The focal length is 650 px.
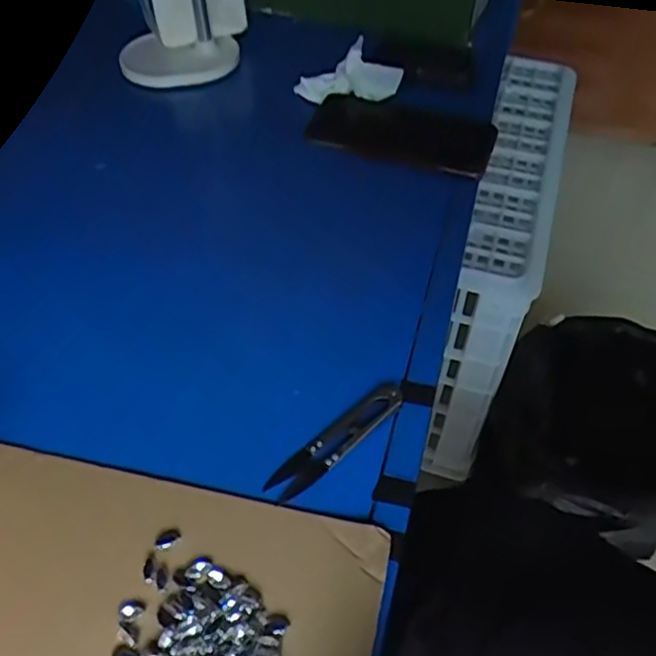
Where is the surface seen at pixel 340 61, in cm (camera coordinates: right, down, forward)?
(1.2, -26.2, 63.9)

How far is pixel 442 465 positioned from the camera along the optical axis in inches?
37.12

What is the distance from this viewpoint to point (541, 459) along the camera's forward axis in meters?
0.835

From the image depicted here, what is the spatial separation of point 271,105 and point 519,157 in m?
0.303

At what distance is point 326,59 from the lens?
65.9cm

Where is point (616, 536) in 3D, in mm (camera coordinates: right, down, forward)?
(368, 266, 829)

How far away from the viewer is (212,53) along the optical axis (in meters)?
0.681

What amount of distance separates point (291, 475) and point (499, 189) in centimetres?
48.6

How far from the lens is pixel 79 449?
70.0 centimetres

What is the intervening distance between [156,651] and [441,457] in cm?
65.9

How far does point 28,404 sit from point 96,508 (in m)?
0.384

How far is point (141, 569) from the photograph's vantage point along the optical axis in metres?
0.352

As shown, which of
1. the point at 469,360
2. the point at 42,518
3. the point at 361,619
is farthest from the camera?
the point at 469,360

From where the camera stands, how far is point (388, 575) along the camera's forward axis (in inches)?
13.87

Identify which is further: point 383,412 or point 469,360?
point 469,360

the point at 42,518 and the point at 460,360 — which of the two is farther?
the point at 460,360

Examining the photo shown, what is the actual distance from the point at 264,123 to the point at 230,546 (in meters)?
0.541

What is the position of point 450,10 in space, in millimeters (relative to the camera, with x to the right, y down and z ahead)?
(137, -356, 729)

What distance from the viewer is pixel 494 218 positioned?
0.722 metres

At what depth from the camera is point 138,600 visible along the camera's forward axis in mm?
343

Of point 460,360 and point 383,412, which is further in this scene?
point 460,360

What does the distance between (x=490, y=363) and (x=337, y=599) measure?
453mm

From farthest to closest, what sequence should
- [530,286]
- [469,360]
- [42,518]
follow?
[469,360], [530,286], [42,518]
